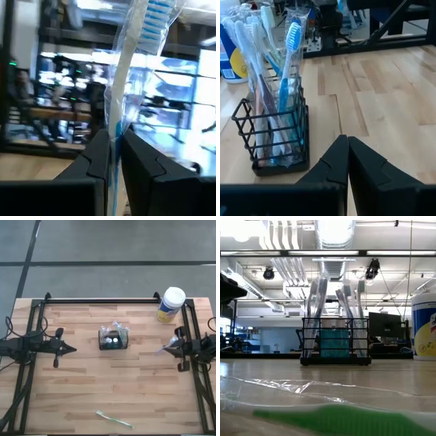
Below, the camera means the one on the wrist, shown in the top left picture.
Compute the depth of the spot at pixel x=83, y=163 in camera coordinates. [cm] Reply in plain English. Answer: From the viewpoint of this photo, the spot at pixel x=83, y=163 is 6.7 cm away.
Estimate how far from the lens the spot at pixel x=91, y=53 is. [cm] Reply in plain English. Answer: From the viewpoint of this photo, the spot at pixel x=91, y=53 is 410.3 cm away.
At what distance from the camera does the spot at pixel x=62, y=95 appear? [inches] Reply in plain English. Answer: From the lens, the spot at pixel x=62, y=95 is about 86.5 in away.
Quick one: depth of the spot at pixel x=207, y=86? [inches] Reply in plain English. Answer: The spot at pixel x=207, y=86 sits 188.4 in from the camera.
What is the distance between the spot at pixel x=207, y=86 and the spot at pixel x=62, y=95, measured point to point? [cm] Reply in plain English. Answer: The segment joining the spot at pixel x=207, y=86 and the spot at pixel x=62, y=95 has a length of 391.2 cm.
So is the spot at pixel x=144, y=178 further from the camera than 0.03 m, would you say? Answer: Yes
